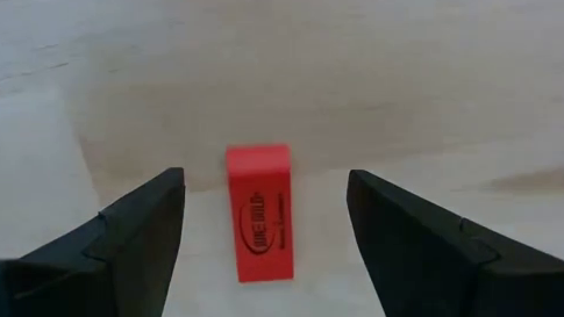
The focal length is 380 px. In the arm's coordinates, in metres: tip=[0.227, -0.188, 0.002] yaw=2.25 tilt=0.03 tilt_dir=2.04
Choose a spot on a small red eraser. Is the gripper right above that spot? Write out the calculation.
Small red eraser: at (259, 214)
Spot straight below the gripper: (268, 163)
Gap right in the image: about -0.002 m
Gap up in the image: about -0.020 m
Image right, in the arm's axes = (cos(yaw), sin(yaw)) = (cos(2.25), sin(2.25)) = (-0.628, 0.778)
Image up, in the arm's axes = (-sin(yaw), cos(yaw)) = (-0.778, -0.628)
Move = gap right * image right + gap up * image up = -0.002 * (-0.628, 0.778) + (-0.020) * (-0.778, -0.628) = (0.017, 0.011) m
New position = tip + move = (0.227, -0.188) + (0.017, 0.011) = (0.244, -0.177) m
Length of the move = sqrt(0.017^2 + 0.011^2) = 0.02025 m
Lined up (within 0.02 m)? 0.02025 >= 0.02, so no
